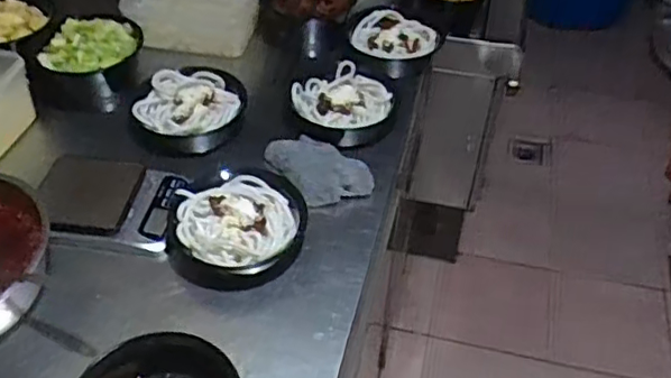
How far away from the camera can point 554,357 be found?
1.81 m

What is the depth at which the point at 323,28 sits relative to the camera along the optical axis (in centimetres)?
121.4

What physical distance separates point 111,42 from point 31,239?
15.41 inches

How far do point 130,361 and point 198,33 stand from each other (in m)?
0.63

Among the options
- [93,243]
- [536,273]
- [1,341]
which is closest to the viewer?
[1,341]

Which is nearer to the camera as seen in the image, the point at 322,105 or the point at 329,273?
the point at 329,273

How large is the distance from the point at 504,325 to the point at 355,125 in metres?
1.13

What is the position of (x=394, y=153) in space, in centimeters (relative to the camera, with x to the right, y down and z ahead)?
(10.2, -6.2, 116.4)

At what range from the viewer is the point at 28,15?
1123 millimetres

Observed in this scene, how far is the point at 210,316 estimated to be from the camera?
80.4 centimetres

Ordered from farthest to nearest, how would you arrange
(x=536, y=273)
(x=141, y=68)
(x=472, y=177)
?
(x=536, y=273) > (x=472, y=177) > (x=141, y=68)

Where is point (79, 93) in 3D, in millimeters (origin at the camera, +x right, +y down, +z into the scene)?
(-409, -152, 1063)

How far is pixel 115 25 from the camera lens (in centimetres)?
108.1

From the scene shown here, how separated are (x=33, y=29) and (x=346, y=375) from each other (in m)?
1.07

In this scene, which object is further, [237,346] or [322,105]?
[322,105]

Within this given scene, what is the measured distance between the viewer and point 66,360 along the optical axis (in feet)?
2.48

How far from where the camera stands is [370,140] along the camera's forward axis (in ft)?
3.60

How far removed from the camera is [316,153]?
1.02 metres

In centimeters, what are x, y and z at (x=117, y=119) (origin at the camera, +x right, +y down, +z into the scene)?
(-36.5, -11.6, 111.4)

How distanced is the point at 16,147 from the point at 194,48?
0.35 m

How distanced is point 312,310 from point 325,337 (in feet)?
0.13

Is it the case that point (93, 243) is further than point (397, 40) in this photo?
No

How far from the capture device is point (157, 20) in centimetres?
116.8
